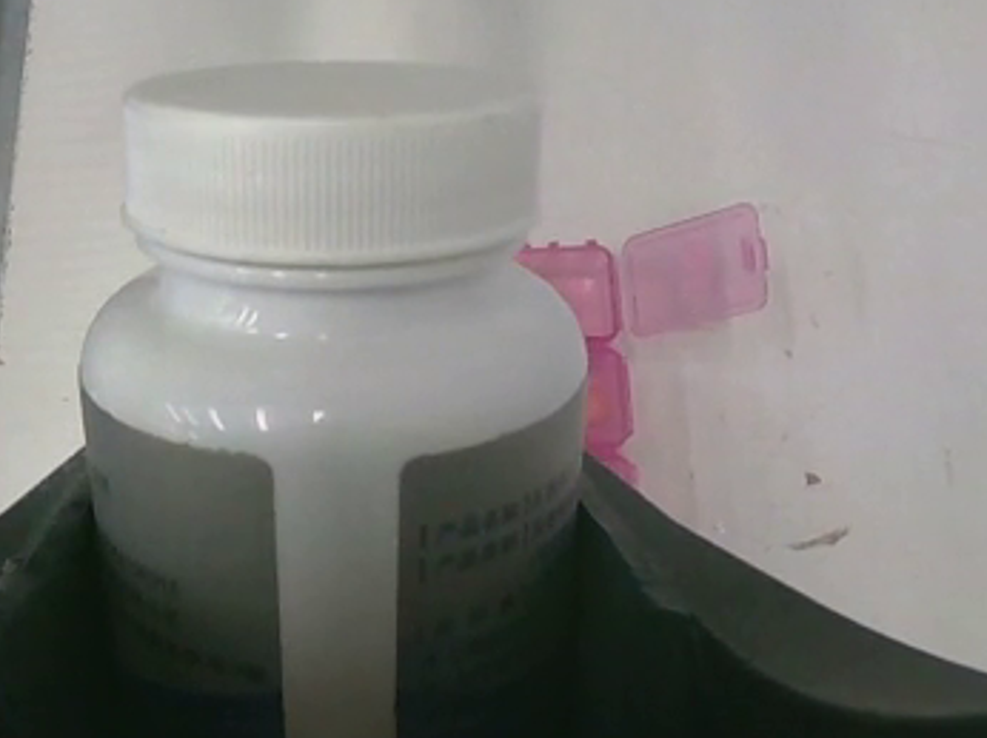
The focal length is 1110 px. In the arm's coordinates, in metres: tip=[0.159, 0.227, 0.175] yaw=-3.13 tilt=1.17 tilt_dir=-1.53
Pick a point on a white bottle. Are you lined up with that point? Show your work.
White bottle: at (332, 397)
Spot straight below the gripper: (341, 458)
Error right in the picture: about 0.005 m
Error up in the picture: about -0.005 m (measured parallel to the ground, though from here the point appears above the landing spot)
Picture right, in the arm's axes = (cos(yaw), sin(yaw)) = (cos(-3.13), sin(-3.13)) = (-1.000, -0.012)
Picture up, in the arm's axes = (-sin(yaw), cos(yaw)) = (0.012, -1.000)
Move = error right * picture right + error up * picture up = 0.005 * (-1.000, -0.012) + (-0.005) * (0.012, -1.000) = (-0.005, 0.005) m
Target = tip + move = (0.159, 0.227) + (-0.005, 0.005) = (0.154, 0.232) m
Length of the move = sqrt((-0.005)^2 + 0.005^2) = 0.007 m
Lined up (within 0.02 m)? 0.007 < 0.02, so yes
